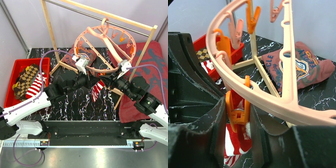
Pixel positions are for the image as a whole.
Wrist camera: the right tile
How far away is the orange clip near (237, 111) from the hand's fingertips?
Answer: Approximately 16 mm.
